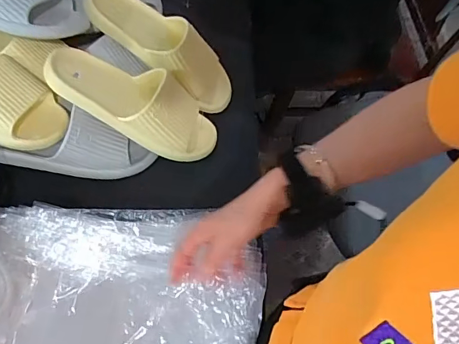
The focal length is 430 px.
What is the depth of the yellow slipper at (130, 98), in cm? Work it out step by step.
Opposite edges: (55, 49), (214, 146)
Real size across the line of sight ≈ 26.5 cm
Size in pixels = √((214 - 55)² + (146 - 49)²) = 186 px
Distance = focal length × real size / size in pixels = 430 × 26.5 / 186 = 61.3 cm
